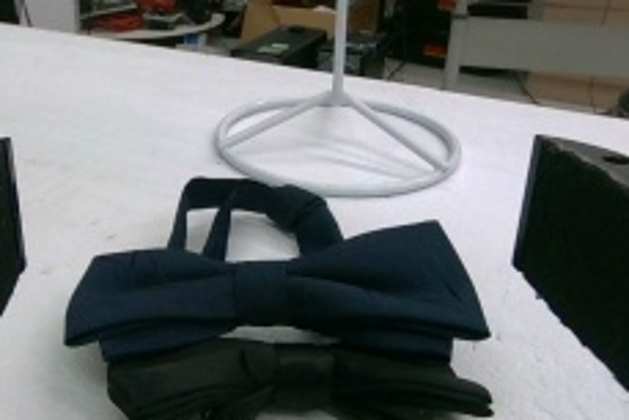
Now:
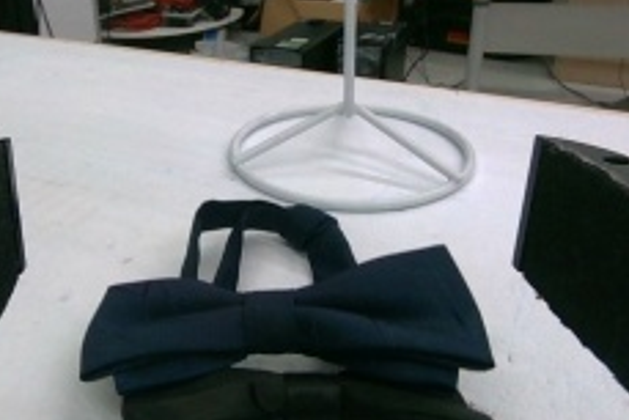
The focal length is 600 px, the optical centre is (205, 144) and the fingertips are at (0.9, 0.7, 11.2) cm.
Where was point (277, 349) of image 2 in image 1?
[267, 321]
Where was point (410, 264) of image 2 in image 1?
[403, 238]
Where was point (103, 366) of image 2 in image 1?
[87, 331]
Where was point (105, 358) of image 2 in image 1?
[90, 323]
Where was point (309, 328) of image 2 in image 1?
[300, 297]
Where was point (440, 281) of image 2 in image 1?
[433, 254]
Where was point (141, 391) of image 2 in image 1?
[127, 357]
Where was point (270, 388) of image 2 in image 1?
[261, 356]
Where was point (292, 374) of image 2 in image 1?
[283, 344]
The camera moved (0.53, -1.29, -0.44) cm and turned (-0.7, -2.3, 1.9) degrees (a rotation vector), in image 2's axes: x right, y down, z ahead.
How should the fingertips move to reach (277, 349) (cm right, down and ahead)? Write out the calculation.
Match in image 1: (267, 321)
Lens distortion: small
Corrected for the turn = (267, 321) rotated by (0.7, 2.3, -1.9) degrees = (297, 311)
Parallax in y = 311 - 349 = -38 px
Pixels from centre = 311 - 144 = 167 px
Depth = (focal length * move down - pixels from centre * move ahead) / parallax = (600 * (-1.29) - 167 * (-0.44)) / (-38) = (-774 - (-73.48)) / (-38) = -700.52 / (-38) = 18.4 cm
Right of the camera = (x - centre x) * depth / focal length = (277 - 205) * 18.4 / 600 = 2.2 cm
Down from the camera = (y - centre y) * depth / focal length = (349 - 144) * 18.4 / 600 = 6.3 cm
From the fingertips = (right, down, depth) - fingertips = (2.2, 6.3, 18.4) - (0.9, 0.7, 11.2) = (1.3, 5.6, 7.2) cm
Is that point where the fingertips would close? no
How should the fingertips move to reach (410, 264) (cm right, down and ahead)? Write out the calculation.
Match in image 1: (403, 238)
Lens distortion: small
Corrected for the turn = (403, 238) rotated by (0.7, 2.3, -1.9) degrees = (433, 225)
Parallax in y = 225 - 264 = -39 px
Pixels from centre = 225 - 144 = 81 px
Depth = (focal length * move down - pixels from centre * move ahead) / parallax = (600 * (-1.29) - 81 * (-0.44)) / (-39) = (-774 - (-35.64)) / (-39) = -738.36 / (-39) = 18.9 cm
Right of the camera = (x - centre x) * depth / focal length = (410 - 205) * 18.9 / 600 = 6.5 cm
Down from the camera = (y - centre y) * depth / focal length = (264 - 144) * 18.9 / 600 = 3.8 cm
From the fingertips = (right, down, depth) - fingertips = (6.5, 3.8, 18.9) - (0.9, 0.7, 11.2) = (5.6, 3.1, 7.7) cm
Is that point where the fingertips would close? no
